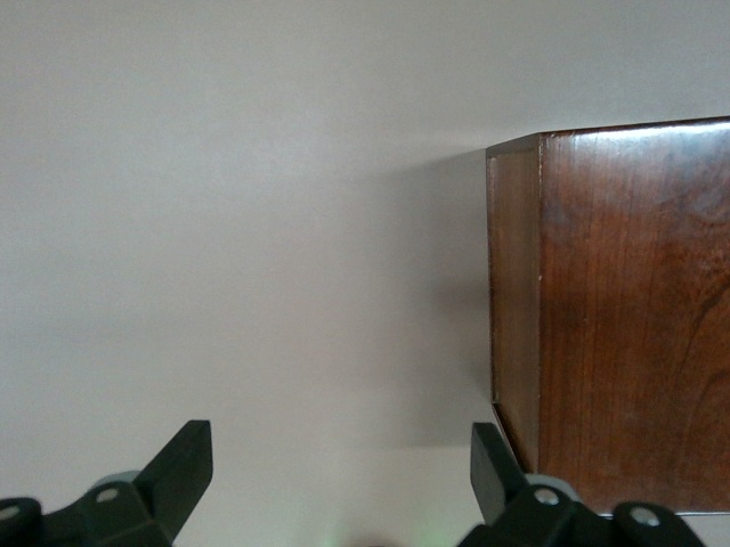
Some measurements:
Q1. Compute the depth of pixel (x=323, y=525) in camera coordinates. (Unit: centimeters)
A1. approx. 68.0 cm

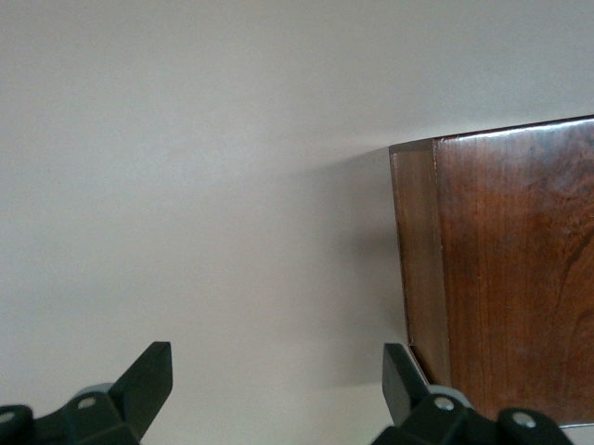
Q2. Compute the depth of pixel (x=31, y=404) in camera coordinates. (Unit: centimeters)
A2. approx. 67.0 cm

